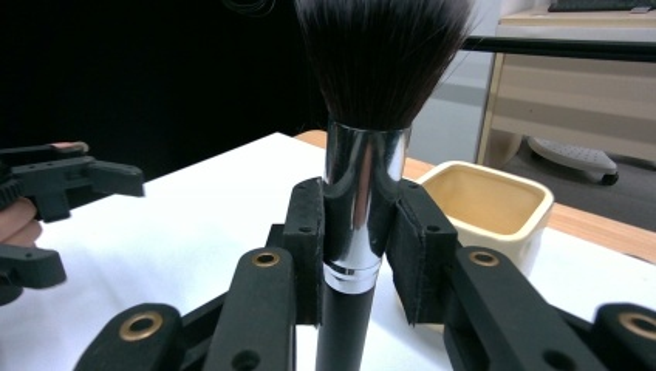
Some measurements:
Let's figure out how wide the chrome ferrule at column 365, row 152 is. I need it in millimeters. About 18 millimeters.
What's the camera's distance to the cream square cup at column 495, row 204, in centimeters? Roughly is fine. About 26 centimeters.
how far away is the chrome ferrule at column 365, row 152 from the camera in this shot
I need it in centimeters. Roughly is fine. About 8 centimeters.
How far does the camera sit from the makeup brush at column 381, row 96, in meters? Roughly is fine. About 0.07 meters.
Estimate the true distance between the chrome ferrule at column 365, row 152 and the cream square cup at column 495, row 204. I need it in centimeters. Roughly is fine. About 22 centimeters.
